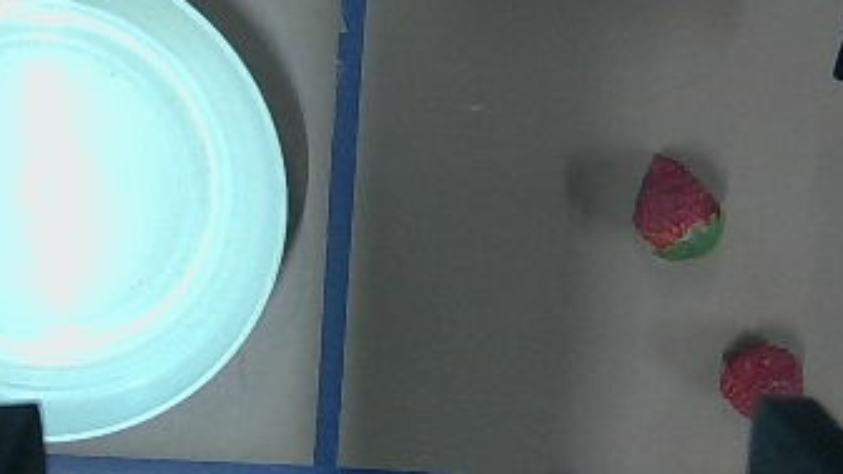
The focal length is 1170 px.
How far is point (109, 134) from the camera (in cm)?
45.6
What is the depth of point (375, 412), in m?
0.490
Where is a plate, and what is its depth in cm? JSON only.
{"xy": [26, 176], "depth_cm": 46.1}
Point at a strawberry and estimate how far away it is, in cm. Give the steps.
Location: (678, 216)
Endpoints: (643, 178), (708, 251)
Size in the image = √((708 − 643)² + (251 − 178)²) = 98 px
Physical size ≈ 3.7 cm
Depth = focal length × physical size ÷ size in the image = 1170 × 3.7 ÷ 98 = 44.2 cm
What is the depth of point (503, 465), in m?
0.496
